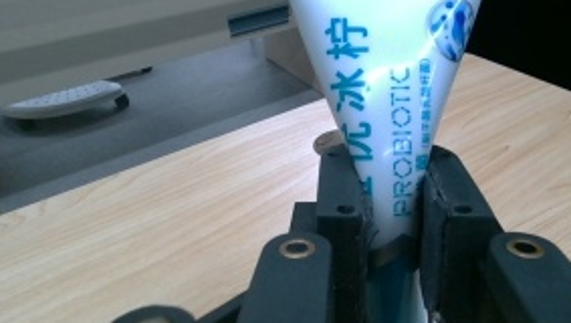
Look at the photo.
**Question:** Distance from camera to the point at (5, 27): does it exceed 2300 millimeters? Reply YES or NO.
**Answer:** NO

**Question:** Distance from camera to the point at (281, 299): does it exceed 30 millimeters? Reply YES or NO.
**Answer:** YES

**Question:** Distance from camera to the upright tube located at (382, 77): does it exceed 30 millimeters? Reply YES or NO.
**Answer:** YES

